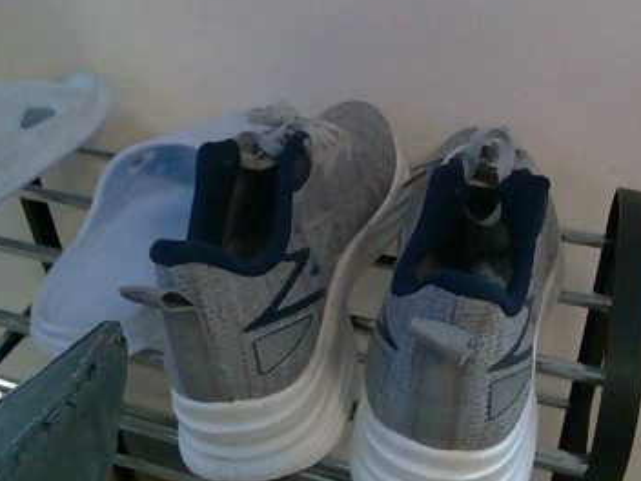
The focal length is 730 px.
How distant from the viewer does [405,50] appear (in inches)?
18.92

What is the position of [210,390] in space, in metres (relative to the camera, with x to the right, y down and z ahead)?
(-0.045, 0.061, 0.307)

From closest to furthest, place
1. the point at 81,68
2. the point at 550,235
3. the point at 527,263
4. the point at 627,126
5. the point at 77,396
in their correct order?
the point at 77,396, the point at 527,263, the point at 550,235, the point at 627,126, the point at 81,68

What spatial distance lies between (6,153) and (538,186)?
343 mm

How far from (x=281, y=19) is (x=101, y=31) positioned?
0.155 meters

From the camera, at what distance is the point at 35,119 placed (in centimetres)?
52.9

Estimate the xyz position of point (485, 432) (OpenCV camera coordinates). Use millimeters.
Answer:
(64, 74, 284)

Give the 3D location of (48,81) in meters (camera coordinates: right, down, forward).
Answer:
(-0.207, -0.122, 0.557)

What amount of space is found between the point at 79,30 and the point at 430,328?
425 mm

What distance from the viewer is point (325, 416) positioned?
33.5 cm

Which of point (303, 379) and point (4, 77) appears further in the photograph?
point (4, 77)

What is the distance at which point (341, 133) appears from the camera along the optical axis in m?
0.401

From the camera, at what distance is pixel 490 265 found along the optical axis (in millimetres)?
309

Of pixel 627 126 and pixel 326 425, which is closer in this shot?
pixel 326 425

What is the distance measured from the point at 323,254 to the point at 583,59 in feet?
0.752

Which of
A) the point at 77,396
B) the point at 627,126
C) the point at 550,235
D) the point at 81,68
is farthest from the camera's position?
the point at 81,68

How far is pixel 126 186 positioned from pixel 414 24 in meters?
0.212

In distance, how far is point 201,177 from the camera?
328mm

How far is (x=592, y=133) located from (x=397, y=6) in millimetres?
154

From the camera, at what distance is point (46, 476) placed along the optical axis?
3.23 inches

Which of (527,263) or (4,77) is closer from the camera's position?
(527,263)

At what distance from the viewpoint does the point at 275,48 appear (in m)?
0.516

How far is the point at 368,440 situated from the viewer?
1.010 ft
